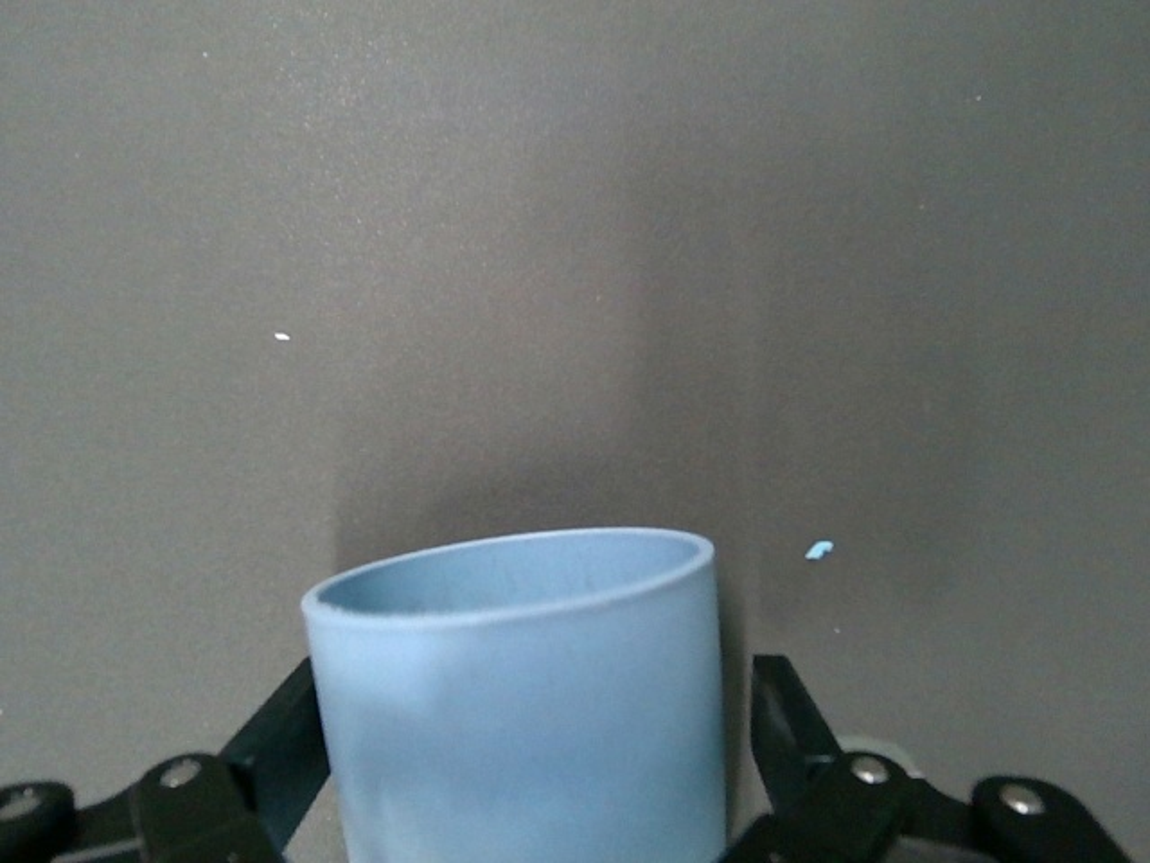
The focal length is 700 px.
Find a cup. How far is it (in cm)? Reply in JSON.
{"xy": [521, 691], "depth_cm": 11.0}
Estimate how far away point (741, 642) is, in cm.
17.3
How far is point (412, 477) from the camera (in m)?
0.177
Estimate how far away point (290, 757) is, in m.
0.125
